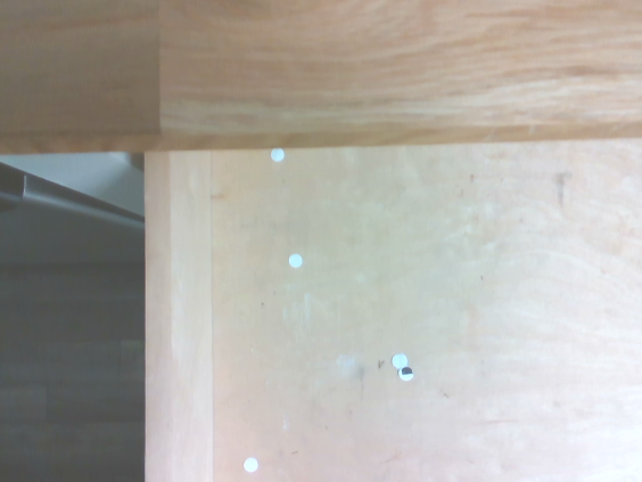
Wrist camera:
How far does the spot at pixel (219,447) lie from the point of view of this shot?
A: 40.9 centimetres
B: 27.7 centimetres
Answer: A
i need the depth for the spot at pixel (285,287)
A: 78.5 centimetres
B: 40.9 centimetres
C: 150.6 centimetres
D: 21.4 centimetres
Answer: B
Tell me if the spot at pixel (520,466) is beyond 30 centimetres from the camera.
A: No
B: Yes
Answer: B
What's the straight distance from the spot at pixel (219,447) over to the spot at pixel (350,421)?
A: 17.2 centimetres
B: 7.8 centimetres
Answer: B
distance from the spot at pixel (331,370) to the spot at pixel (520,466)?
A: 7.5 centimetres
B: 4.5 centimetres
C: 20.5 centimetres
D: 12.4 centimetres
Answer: D
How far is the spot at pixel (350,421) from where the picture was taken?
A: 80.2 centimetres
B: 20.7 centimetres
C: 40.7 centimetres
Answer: C
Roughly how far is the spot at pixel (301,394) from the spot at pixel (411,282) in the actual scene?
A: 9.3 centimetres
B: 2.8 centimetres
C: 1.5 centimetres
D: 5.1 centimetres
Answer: A
